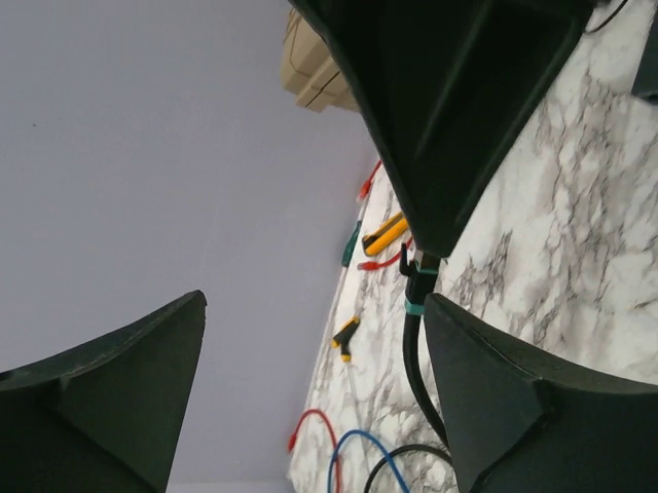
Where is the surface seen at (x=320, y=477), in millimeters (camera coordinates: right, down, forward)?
(-20, 366, 649)

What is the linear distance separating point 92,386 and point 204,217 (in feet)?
1.925

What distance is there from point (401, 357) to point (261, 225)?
0.317 metres

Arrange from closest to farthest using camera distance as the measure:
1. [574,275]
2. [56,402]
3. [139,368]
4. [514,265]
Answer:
[56,402] → [139,368] → [574,275] → [514,265]

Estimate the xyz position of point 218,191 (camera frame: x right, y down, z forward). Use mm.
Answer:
(-180, -95, 637)

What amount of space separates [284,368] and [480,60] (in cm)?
71.1

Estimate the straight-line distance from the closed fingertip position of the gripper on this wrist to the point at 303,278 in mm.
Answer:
577

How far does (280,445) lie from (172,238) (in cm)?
45.9

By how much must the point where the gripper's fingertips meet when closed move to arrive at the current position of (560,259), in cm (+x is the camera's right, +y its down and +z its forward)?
(19.7, -1.2, 18.4)

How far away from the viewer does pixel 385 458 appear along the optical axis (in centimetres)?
48.7

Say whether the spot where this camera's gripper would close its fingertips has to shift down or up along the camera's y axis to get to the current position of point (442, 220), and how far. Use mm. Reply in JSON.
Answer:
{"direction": "up", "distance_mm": 29}

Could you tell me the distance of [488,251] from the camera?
410 mm

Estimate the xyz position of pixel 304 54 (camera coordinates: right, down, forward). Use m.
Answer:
(-0.028, -0.203, 0.414)

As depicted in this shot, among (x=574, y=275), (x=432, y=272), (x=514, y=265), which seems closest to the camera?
(x=432, y=272)

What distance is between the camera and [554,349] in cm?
32.2

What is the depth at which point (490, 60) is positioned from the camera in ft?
0.351

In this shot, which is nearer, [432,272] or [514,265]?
[432,272]

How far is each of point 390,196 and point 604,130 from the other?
32.9cm

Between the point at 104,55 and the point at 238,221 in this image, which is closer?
the point at 104,55

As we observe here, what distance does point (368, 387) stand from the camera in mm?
568

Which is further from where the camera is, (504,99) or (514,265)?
(514,265)

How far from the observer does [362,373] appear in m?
0.591

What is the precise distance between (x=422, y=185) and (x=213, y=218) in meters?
0.558

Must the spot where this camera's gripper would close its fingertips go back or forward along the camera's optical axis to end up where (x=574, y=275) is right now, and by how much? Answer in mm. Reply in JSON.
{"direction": "forward", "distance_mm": 170}

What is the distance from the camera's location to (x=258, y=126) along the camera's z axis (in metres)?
0.633

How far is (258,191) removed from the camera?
65.8cm

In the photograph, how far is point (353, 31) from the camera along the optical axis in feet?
0.360
